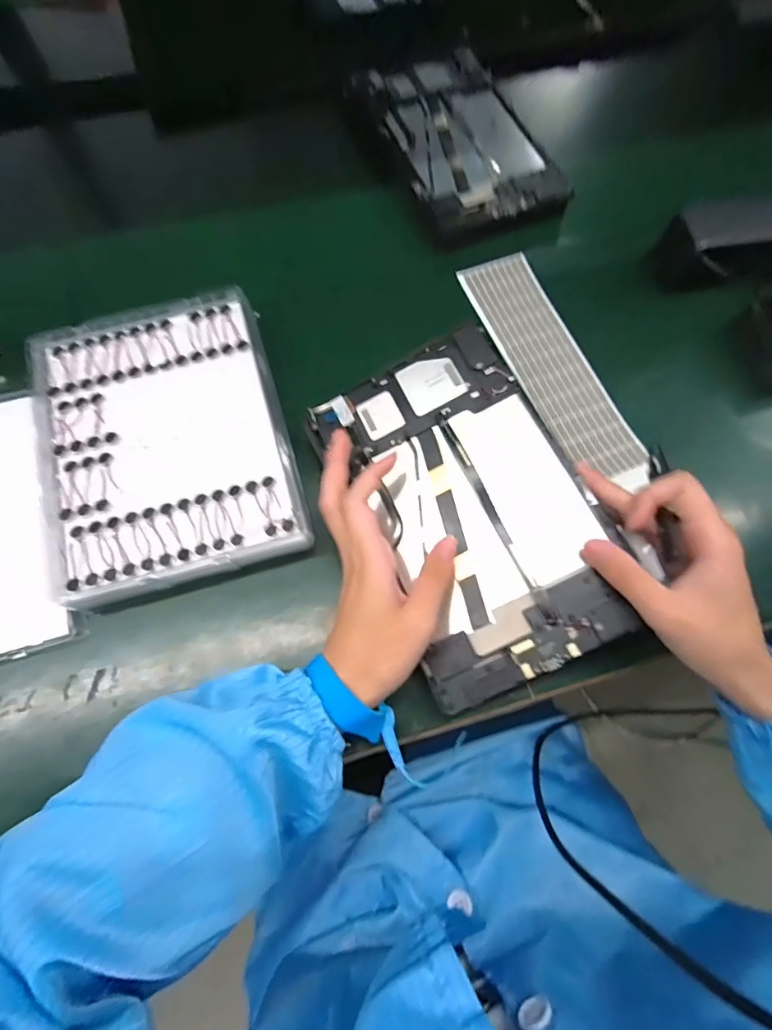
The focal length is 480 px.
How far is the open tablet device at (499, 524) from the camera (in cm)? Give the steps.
Opposite edges: (407, 360), (556, 671)
True size ≈ 23.6 cm
Apparent size = √((556 - 407)² + (671 - 360)²) = 345 px
Depth = focal length · true size / apparent size = 480 · 23.6 / 345 = 32.8 cm
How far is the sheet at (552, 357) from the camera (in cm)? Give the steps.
Opposite edges: (485, 263), (630, 491)
True size ≈ 23.3 cm
Apparent size = √((630 - 485)² + (491 - 263)²) = 270 px
Depth = focal length · true size / apparent size = 480 · 23.3 / 270 = 41.4 cm
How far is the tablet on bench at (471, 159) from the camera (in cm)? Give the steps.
Opposite edges: (372, 68), (493, 232)
True size ≈ 20.8 cm
Apparent size = √((493 - 372)² + (232 - 68)²) = 204 px
Depth = focal length · true size / apparent size = 480 · 20.8 / 204 = 48.9 cm
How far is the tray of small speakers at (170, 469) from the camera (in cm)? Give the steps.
Opposite edges: (121, 313), (188, 582)
True size ≈ 20.9 cm
Apparent size = √((188 - 121)² + (582 - 313)²) = 277 px
Depth = focal length · true size / apparent size = 480 · 20.9 / 277 = 36.2 cm
